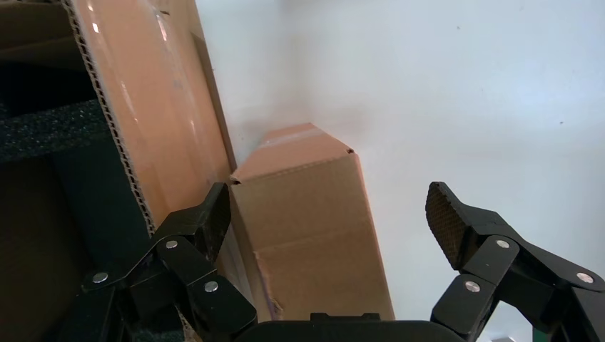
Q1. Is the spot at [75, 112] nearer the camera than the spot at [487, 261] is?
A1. no

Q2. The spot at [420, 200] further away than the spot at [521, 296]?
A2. yes

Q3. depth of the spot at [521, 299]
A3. about 9.9 cm

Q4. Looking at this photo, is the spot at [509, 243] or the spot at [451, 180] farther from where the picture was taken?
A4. the spot at [451, 180]

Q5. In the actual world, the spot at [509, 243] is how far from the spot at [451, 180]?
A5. about 24.1 cm

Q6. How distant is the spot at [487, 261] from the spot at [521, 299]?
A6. about 2.0 cm

